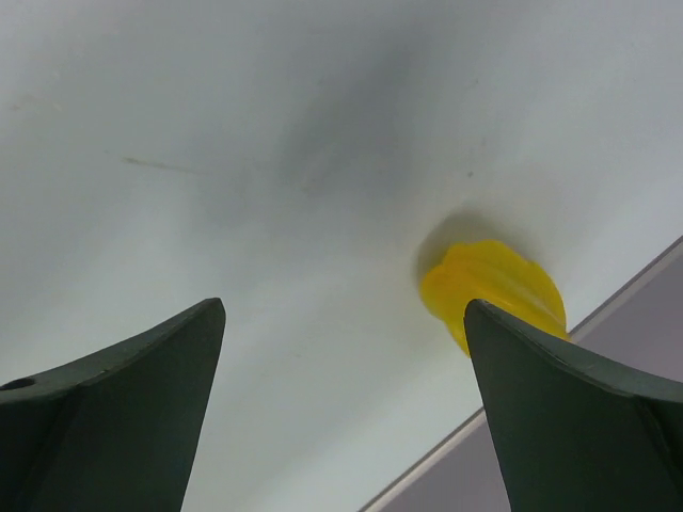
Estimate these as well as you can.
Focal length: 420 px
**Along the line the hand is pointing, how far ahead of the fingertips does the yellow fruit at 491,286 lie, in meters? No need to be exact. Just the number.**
0.05

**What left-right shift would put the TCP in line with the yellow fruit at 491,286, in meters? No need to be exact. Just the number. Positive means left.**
-0.08

